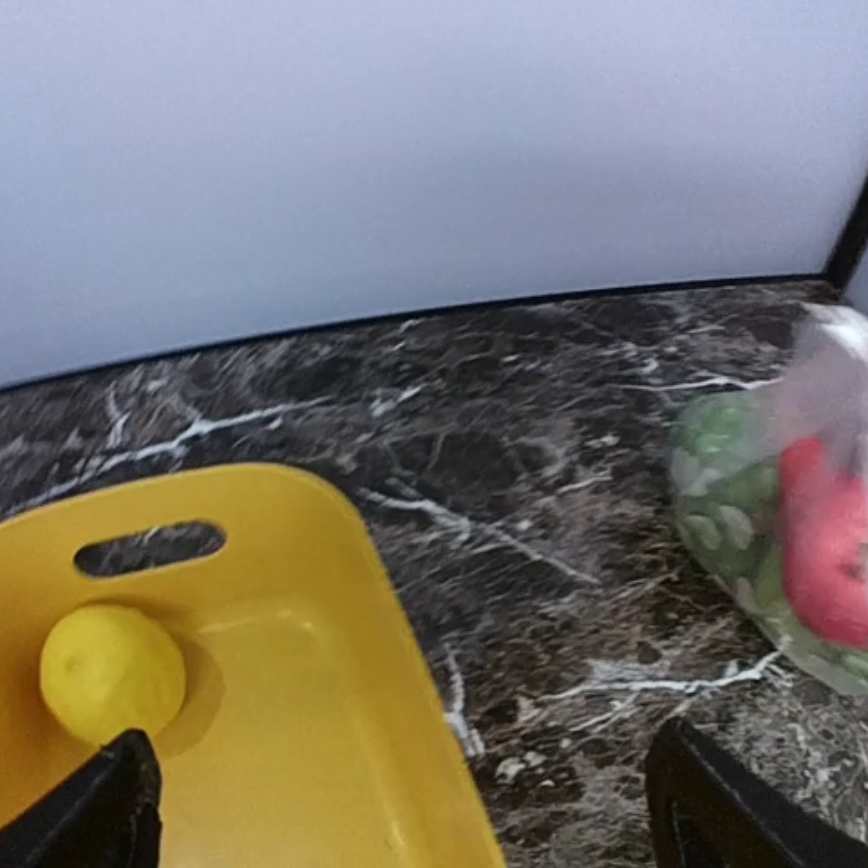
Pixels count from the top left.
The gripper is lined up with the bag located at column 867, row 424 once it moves 13.4cm right and 3.2cm up.
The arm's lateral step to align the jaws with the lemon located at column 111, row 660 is 13.5cm left.
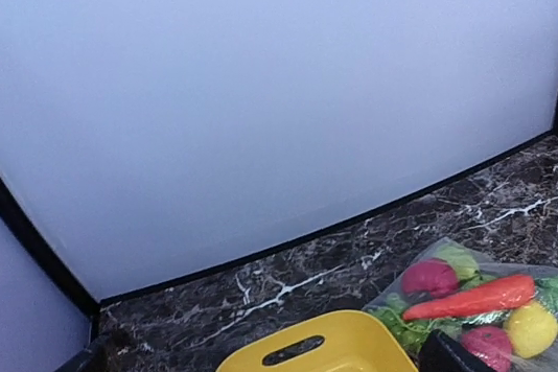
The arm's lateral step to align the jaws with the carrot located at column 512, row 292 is 29.8cm right.
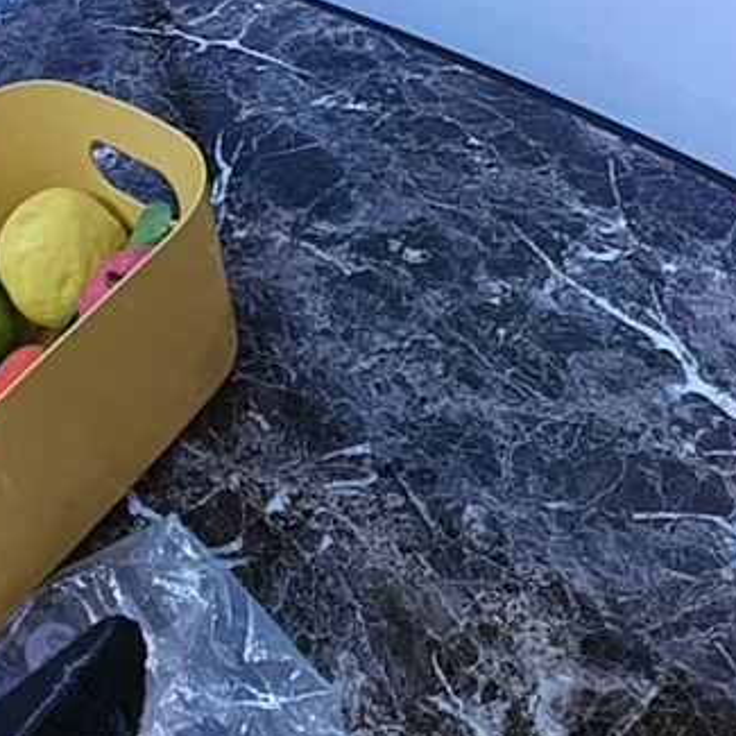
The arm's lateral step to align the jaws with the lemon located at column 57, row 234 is 20.6cm left.
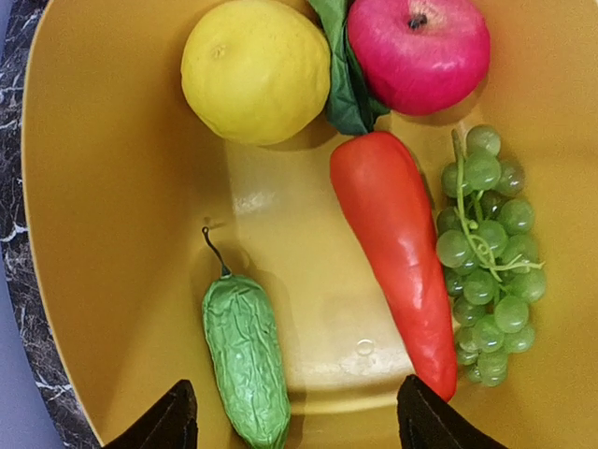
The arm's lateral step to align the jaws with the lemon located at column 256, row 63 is 1.7cm left.
